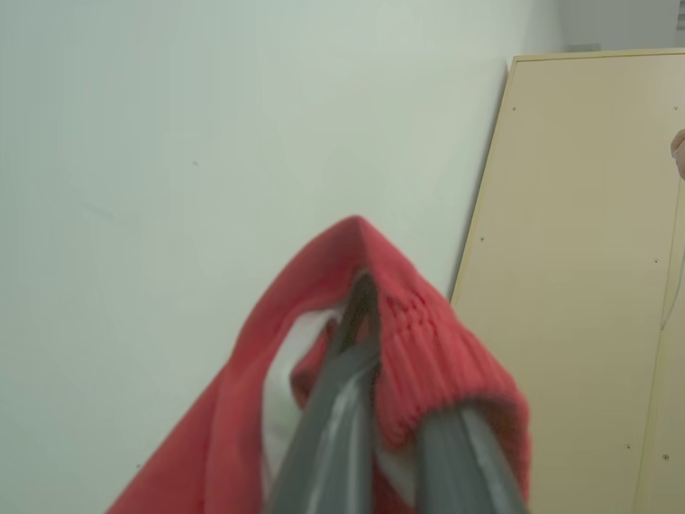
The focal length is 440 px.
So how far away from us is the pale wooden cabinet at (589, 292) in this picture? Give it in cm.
Estimated at 87.8 cm.
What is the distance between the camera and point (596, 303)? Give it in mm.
The depth is 864 mm.
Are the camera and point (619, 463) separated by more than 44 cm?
yep
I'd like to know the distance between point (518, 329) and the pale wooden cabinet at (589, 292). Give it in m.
I get 0.164 m.
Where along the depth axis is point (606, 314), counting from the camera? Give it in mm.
About 848 mm from the camera.
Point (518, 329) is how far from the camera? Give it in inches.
I'd say 36.1 in.
